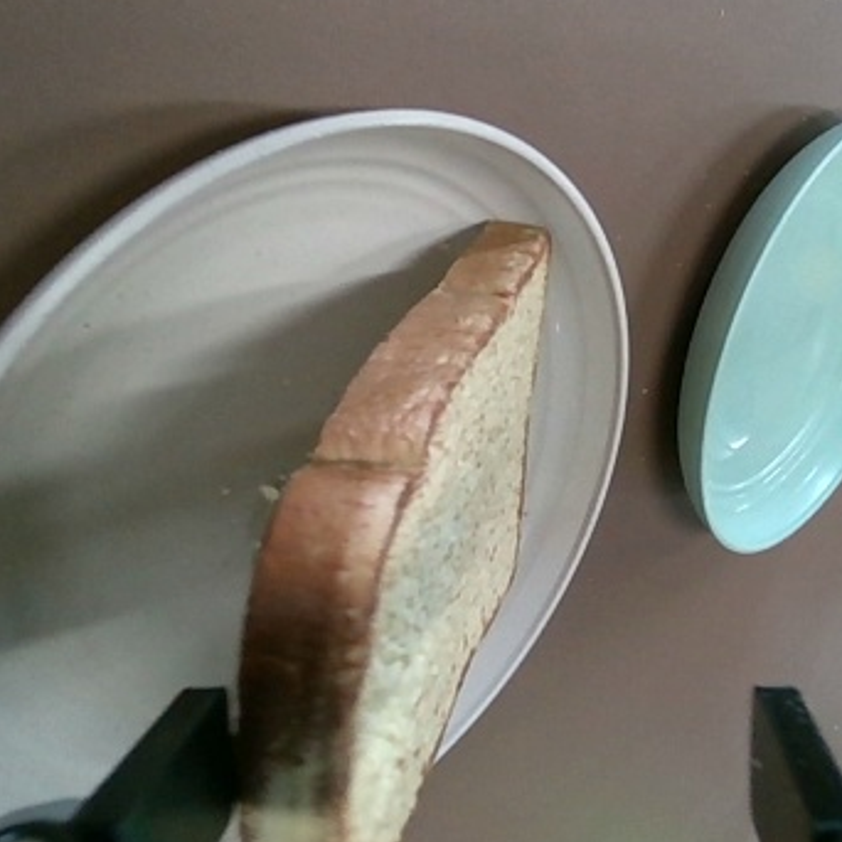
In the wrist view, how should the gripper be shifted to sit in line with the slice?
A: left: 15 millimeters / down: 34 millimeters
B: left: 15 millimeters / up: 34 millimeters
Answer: B
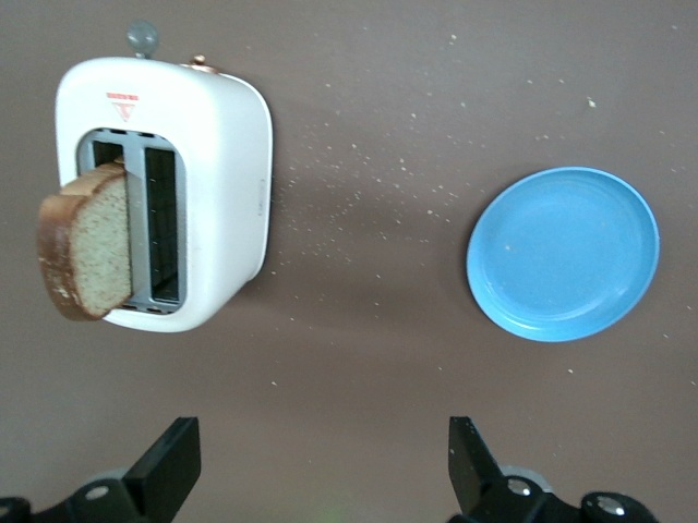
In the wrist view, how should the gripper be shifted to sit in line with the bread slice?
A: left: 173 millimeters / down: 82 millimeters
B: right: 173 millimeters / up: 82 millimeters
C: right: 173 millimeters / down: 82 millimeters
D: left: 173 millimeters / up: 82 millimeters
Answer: D
